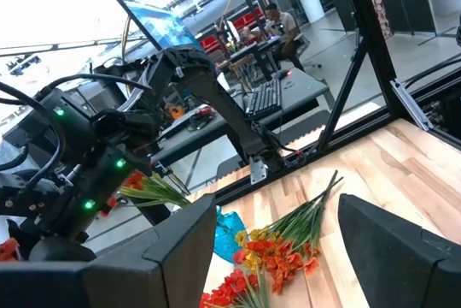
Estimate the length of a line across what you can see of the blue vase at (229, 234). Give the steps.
Real size ≈ 9.8 cm
Edge pixels: (227, 260), (231, 212)
Apparent size = √((231 − 227)² + (260 − 212)²) = 48 px
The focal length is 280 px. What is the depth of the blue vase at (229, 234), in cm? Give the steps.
Distance from the camera = focal length × real size ÷ apparent size = 280 × 9.8 ÷ 48 = 57.2 cm
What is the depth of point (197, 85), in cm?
59.7
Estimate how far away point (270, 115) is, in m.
1.080
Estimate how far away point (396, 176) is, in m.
0.560
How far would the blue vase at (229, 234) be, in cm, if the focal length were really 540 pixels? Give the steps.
Distance from the camera = focal length × real size ÷ apparent size = 540 × 9.8 ÷ 48 = 110.2 cm
